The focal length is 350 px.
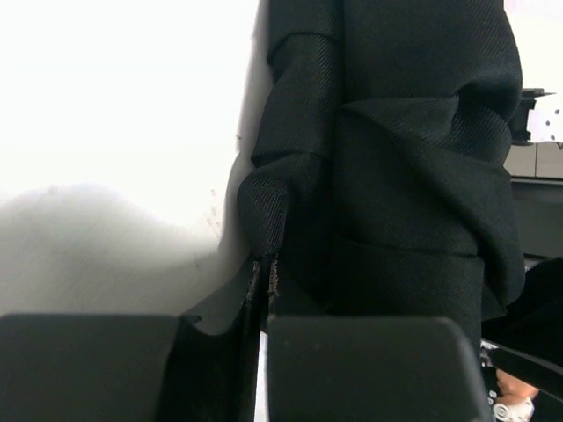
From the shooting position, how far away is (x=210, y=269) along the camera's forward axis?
0.13 m

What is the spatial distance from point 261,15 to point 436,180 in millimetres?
92

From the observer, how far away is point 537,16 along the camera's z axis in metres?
0.70

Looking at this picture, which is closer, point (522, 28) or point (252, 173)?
point (252, 173)

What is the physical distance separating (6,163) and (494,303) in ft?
0.52

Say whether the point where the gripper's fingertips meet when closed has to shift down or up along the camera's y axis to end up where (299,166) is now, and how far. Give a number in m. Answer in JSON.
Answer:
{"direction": "up", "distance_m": 0.034}

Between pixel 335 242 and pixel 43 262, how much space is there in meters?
0.09

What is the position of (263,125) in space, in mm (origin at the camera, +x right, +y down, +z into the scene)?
(-7, -34, 133)

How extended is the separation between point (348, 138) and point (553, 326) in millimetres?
167

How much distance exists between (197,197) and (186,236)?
0.01 m

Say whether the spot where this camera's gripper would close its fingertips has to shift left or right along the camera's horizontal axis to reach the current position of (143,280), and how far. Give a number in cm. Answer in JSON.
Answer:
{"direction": "left", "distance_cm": 3.5}

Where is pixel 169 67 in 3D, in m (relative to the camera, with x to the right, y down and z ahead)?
(-0.033, -0.043, 0.100)

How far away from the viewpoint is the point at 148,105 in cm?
9.6

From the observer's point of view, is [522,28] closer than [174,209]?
No

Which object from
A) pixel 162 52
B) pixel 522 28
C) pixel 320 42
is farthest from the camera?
pixel 522 28

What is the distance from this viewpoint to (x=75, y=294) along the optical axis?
3.32 inches

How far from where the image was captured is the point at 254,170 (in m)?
0.13

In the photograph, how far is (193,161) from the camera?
11.3cm

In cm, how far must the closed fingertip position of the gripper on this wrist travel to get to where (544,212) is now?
382.4

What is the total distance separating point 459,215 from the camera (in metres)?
0.11

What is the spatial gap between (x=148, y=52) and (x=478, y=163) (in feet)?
0.35

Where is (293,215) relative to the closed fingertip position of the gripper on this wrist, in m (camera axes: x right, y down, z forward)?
(0.011, -0.016, -0.017)

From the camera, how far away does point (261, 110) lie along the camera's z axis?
142 mm

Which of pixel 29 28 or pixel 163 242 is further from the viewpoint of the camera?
pixel 163 242

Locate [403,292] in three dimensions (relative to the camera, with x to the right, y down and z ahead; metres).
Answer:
(0.039, 0.025, 0.112)

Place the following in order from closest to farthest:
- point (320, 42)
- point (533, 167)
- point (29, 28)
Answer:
point (29, 28) → point (320, 42) → point (533, 167)

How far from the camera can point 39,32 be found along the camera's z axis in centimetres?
7.2
